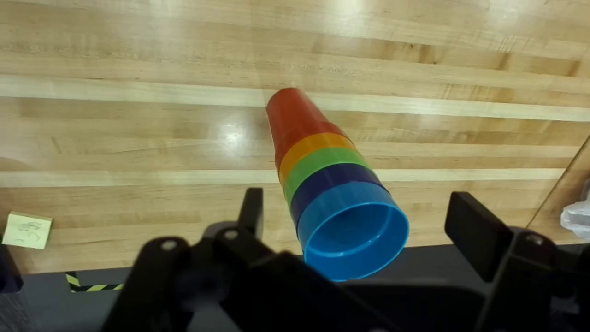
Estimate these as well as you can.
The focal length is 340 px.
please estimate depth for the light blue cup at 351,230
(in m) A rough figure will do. Close to 0.33m.
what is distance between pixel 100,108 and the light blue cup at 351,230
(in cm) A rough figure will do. Looks like 34cm.
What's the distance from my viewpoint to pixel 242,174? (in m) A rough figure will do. 0.52m, roughly.
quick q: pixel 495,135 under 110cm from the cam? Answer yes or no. yes
